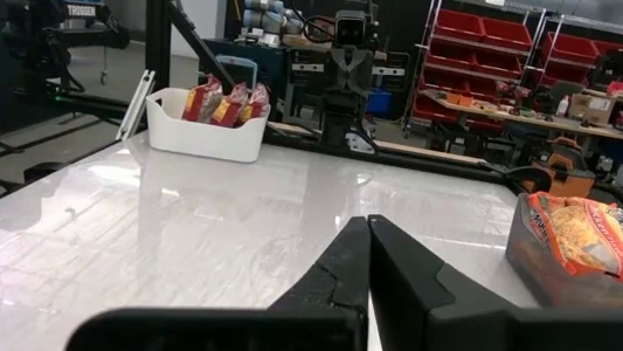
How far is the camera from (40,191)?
1.463ft

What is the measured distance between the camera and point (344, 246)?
0.274 ft

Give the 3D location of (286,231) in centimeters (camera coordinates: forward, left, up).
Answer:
(45.4, 2.9, -6.6)

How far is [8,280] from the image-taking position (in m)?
0.313

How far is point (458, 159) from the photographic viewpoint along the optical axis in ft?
2.685

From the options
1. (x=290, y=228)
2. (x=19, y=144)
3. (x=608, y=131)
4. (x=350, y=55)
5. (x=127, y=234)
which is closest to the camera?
(x=127, y=234)

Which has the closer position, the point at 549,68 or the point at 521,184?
the point at 521,184

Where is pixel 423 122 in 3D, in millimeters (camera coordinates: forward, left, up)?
(3640, -1102, 522)

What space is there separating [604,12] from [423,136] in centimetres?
291.2

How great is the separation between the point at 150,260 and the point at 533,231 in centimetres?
41.9

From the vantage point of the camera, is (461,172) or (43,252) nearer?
(43,252)

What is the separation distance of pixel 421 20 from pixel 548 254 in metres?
4.239

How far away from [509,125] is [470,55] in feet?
4.648

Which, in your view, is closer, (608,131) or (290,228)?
(290,228)

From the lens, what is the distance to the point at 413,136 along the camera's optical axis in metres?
3.634

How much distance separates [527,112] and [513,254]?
3.062 metres

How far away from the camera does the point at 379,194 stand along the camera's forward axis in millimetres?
603

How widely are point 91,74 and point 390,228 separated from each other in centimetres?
478.9

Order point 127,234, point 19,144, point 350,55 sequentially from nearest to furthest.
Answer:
point 127,234, point 350,55, point 19,144

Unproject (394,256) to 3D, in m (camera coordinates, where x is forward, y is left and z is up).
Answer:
(0.078, -0.017, -0.017)

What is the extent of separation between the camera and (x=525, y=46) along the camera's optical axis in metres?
3.965

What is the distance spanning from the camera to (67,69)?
2.539 ft

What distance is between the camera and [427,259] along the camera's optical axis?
2.96 inches
